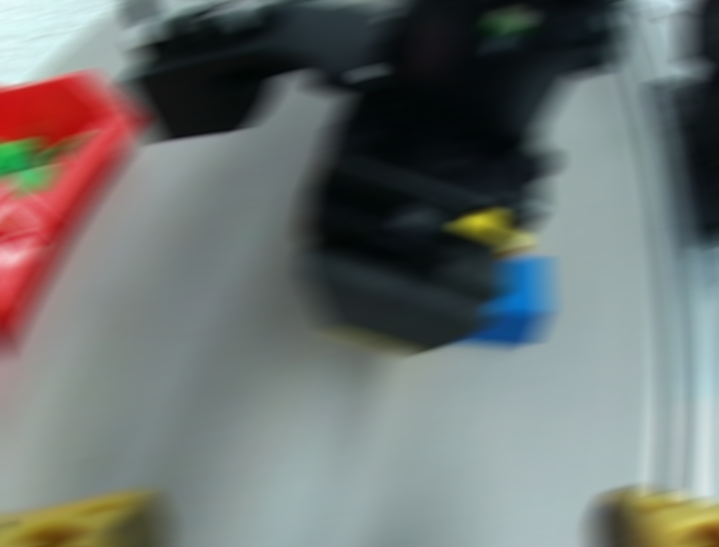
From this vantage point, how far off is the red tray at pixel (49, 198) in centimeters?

28.1 cm

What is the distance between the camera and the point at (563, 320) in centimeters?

24.5 cm

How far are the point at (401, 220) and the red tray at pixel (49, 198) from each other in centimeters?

26.7 cm

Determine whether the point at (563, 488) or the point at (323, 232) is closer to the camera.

The point at (323, 232)

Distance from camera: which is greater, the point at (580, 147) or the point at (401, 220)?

The point at (580, 147)

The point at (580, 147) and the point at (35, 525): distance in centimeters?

36.5 cm

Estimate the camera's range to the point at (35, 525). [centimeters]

6.5 cm

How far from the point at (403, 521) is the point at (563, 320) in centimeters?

13.1 cm

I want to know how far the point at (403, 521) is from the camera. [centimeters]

19.4 cm

